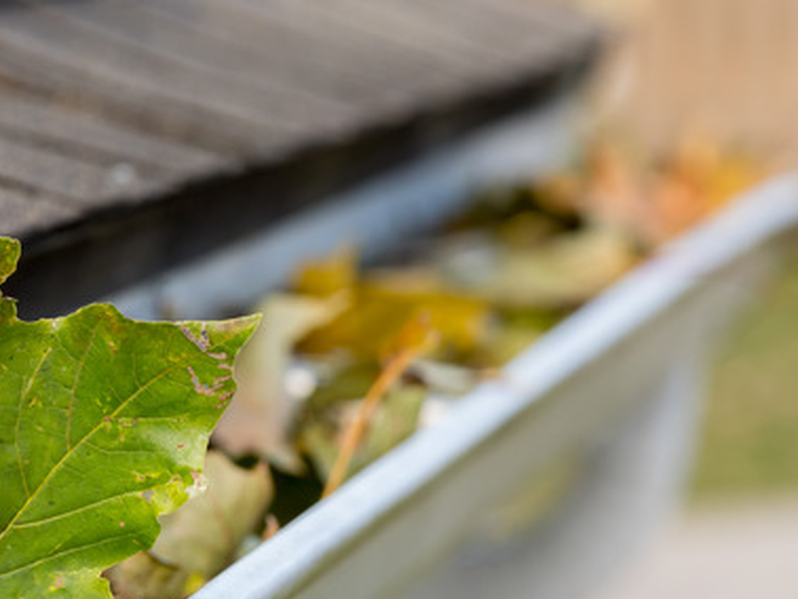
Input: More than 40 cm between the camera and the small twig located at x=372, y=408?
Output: Yep.
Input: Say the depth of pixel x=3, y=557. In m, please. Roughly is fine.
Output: 0.61 m.
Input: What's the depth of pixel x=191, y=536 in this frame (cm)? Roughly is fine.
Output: 70 cm.
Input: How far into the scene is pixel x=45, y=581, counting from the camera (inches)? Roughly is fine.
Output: 24 in.
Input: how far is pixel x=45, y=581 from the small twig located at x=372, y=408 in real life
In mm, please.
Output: 189 mm.
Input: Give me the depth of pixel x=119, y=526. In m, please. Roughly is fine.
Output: 0.61 m.
